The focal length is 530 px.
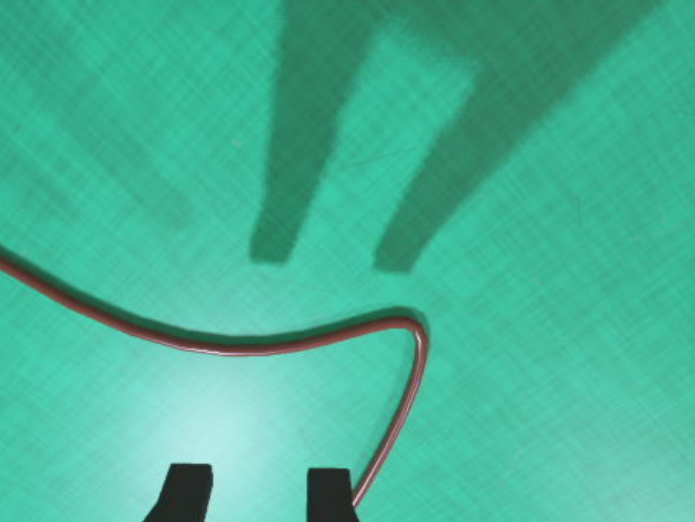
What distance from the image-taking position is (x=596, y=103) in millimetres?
148

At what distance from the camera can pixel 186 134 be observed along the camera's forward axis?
147mm

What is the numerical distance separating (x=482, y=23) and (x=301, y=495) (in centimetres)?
16.1

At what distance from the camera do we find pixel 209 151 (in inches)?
5.86

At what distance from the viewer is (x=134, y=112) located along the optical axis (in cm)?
14.5

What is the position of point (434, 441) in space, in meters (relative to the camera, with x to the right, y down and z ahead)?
(0.030, 0.062, 0.182)

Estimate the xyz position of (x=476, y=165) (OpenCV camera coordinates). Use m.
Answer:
(0.035, -0.026, 0.152)

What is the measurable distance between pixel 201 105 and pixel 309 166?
0.03 metres

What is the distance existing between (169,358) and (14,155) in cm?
7.6

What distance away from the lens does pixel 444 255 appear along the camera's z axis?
0.527ft

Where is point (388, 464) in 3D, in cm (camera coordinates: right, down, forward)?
(1.5, 7.2, 18.5)

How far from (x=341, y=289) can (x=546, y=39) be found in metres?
0.09

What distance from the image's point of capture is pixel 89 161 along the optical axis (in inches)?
5.85

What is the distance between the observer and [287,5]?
138 mm

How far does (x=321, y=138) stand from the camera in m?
0.15

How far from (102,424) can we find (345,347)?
0.09m

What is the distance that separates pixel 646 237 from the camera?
0.16 meters
